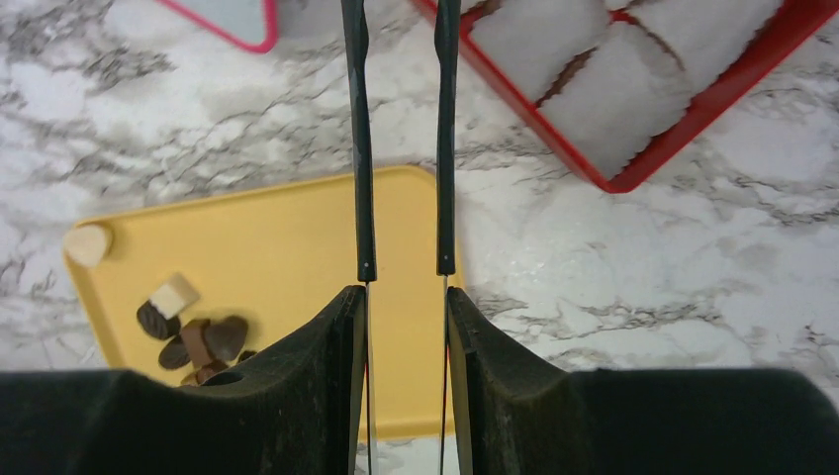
How much approach distance remains between the fingertips and the marble near (677, 274)? 98 mm
my fingertips and the tray near (257, 244): how far apart? 215 mm
Estimate depth: the brown chocolate near (173, 358). 347 mm
Does the end effector have to travel left to line up with the brown chocolate near (173, 358)? Yes or no? Yes
